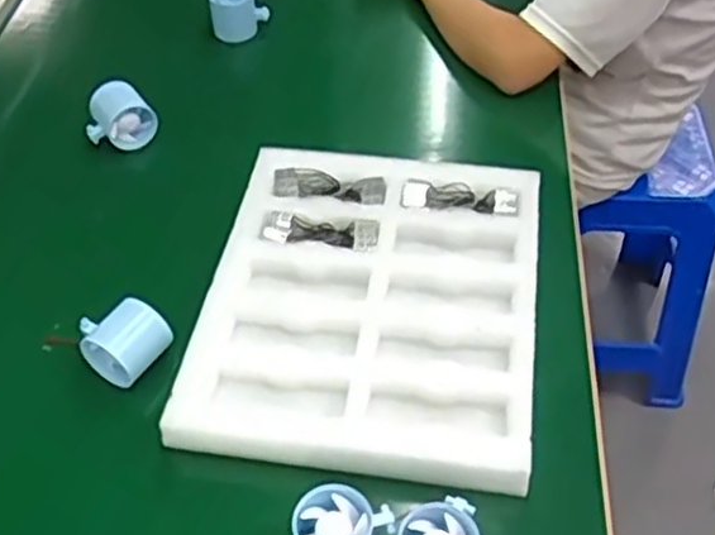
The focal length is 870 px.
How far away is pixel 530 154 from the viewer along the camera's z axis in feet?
3.515

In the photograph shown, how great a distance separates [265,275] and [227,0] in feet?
1.497

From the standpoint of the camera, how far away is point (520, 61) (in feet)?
3.201

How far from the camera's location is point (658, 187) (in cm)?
134.8

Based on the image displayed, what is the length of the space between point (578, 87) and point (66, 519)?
0.843 m

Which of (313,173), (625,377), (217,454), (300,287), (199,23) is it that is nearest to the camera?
(217,454)

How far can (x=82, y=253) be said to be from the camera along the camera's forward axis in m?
0.904

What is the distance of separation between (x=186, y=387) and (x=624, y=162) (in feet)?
2.552

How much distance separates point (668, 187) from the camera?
1.354 metres

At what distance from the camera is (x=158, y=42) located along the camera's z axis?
102.0 cm

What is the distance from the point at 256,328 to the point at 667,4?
0.661 m

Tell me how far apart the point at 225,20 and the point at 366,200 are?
38.4 centimetres

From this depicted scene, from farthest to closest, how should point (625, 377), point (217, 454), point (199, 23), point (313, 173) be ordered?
point (625, 377), point (199, 23), point (313, 173), point (217, 454)

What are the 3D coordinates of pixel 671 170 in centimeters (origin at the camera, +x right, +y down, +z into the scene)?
(49.0, -15.2, 134.5)

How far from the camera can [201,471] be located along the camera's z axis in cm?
68.1

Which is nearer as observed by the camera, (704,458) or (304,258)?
(304,258)

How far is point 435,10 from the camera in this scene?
1.080m

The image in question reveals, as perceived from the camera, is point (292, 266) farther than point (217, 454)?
Yes

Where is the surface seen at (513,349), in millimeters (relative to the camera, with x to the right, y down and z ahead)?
(128, 68, 711)

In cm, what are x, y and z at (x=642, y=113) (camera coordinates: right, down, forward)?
(39.1, -21.2, 118.6)

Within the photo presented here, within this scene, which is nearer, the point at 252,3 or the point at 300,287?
the point at 300,287

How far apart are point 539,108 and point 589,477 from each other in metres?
0.496

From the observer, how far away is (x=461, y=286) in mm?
771
